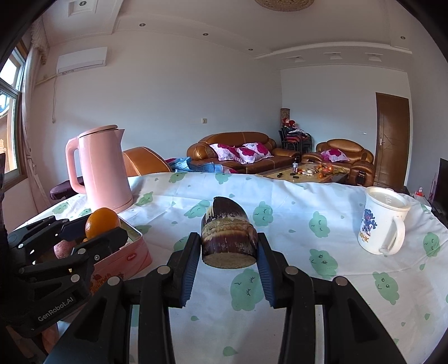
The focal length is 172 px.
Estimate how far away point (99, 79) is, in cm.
152.2
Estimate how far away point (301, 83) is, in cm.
344.8
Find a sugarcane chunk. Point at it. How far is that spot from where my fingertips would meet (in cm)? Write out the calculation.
Where the fingertips would meet: pixel (227, 240), depth ≈ 12.9 cm
Sugarcane chunk: pixel (228, 238), depth ≈ 10.3 cm
Forward = object depth - fingertip depth = 10.3 - 12.9 = -2.6 cm
Right of the fingertips ≈ 0.0 cm
Down from the fingertips ≈ -0.9 cm
Total distance = √(forward² + right² + down²) = √((-2.6)² + 0.0² + (-0.9)²) = 2.8 cm
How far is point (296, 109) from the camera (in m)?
3.811
